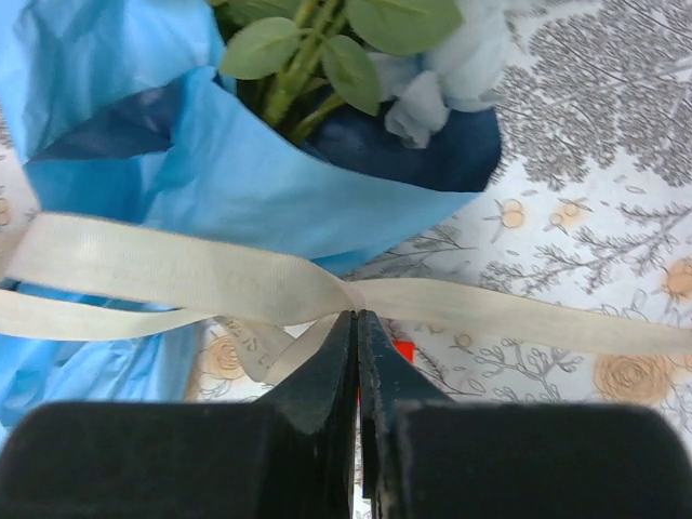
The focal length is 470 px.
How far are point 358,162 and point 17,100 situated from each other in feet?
0.445

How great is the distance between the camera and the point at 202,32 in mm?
196

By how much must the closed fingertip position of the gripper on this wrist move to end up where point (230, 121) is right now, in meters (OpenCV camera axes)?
(-0.043, -0.067, 0.011)

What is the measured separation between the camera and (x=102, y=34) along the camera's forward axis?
0.192m

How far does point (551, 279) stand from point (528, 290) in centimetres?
1.3

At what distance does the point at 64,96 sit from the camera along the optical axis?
0.602 feet

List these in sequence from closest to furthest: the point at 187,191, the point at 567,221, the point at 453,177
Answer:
the point at 187,191, the point at 453,177, the point at 567,221

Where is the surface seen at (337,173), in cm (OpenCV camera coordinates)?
(-0.3, -2.9, 15.9)

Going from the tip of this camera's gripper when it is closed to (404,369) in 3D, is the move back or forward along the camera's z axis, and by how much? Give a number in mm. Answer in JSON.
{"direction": "back", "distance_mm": 55}

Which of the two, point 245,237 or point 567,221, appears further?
point 567,221

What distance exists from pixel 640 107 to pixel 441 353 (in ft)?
0.532

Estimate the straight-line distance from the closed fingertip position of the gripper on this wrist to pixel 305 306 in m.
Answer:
0.020

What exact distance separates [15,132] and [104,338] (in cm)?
8.3

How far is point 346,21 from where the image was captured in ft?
0.590

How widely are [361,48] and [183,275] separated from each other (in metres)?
0.110

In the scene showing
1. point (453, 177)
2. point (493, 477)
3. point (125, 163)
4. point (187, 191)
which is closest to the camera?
point (493, 477)

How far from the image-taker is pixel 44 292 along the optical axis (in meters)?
0.187

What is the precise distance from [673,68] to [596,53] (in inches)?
1.50

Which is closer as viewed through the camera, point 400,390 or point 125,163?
point 400,390

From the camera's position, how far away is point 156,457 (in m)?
0.032

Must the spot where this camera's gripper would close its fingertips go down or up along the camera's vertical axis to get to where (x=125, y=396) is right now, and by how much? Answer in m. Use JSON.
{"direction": "down", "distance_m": 0.044}

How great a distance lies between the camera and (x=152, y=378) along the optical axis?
0.726ft

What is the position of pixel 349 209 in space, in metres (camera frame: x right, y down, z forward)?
(0.002, -0.019, 0.176)

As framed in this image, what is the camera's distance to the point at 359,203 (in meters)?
0.175

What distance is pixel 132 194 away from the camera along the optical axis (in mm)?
206

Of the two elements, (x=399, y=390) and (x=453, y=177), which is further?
(x=453, y=177)

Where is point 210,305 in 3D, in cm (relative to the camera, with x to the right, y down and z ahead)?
(-4.4, 1.5, 15.4)
